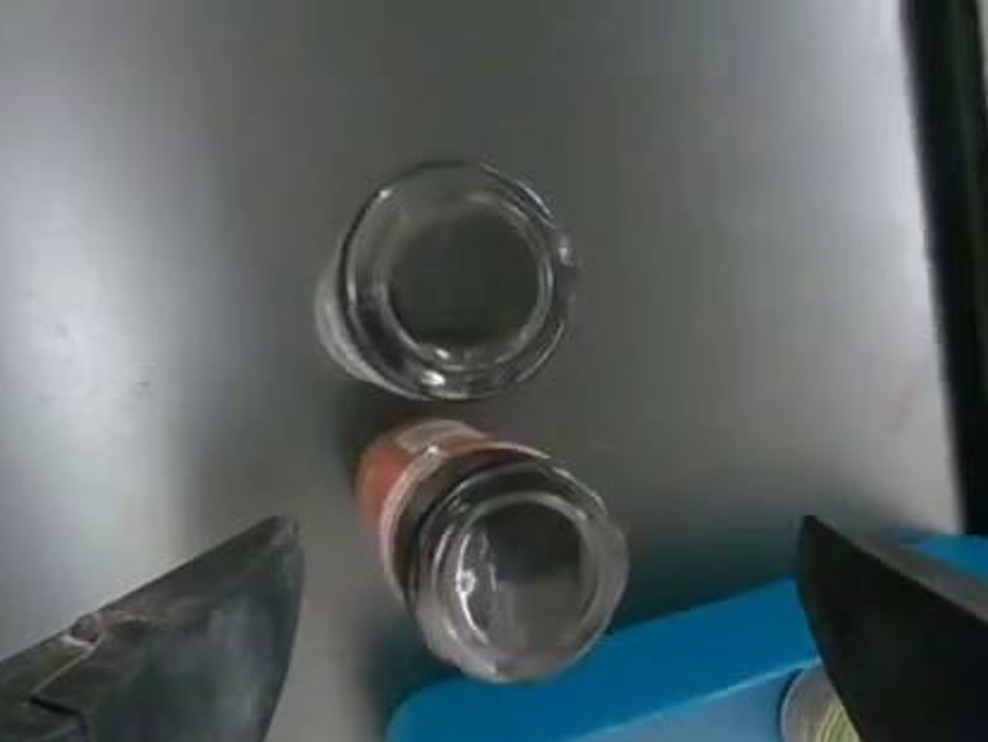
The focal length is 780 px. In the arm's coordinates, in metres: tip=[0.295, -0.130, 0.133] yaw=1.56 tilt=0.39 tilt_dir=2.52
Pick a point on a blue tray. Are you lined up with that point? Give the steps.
Blue tray: at (738, 719)
Where the gripper would land: (504, 516)
Offset right in the image ≈ 0.115 m
Offset up in the image ≈ -0.097 m
Image right, in the arm's axes = (cos(yaw), sin(yaw)) = (cos(1.56), sin(1.56)) = (0.011, 1.000)
Image up, in the arm's axes = (-sin(yaw), cos(yaw)) = (-1.000, 0.011)
Move = offset right * image right + offset up * image up = 0.115 * (0.011, 1.000) + (-0.097) * (-1.000, 0.011) = (0.098, 0.114) m
Target = tip + move = (0.295, -0.130) + (0.098, 0.114) = (0.393, -0.016) m
Distance to move = sqrt(0.098^2 + 0.114^2) = 0.150 m
Lined up (within 0.02 m)? 0.150 >= 0.02, so no
